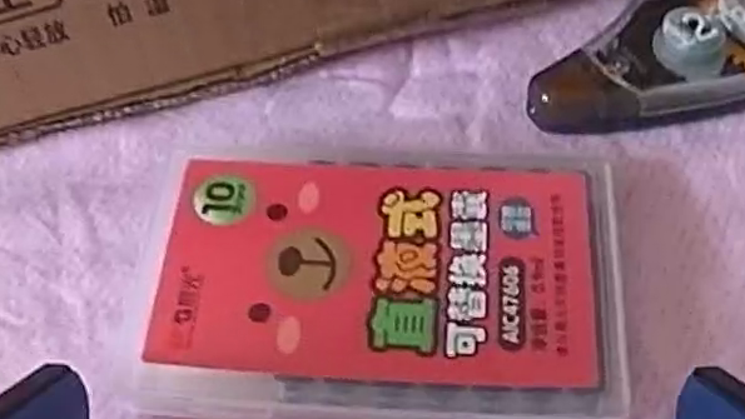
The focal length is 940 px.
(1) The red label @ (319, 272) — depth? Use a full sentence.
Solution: Looking through the camera, the red label @ (319, 272) is about 16.3 cm away.
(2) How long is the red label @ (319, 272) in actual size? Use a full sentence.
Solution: Measured along its longest side, the red label @ (319, 272) is about 7.7 cm.
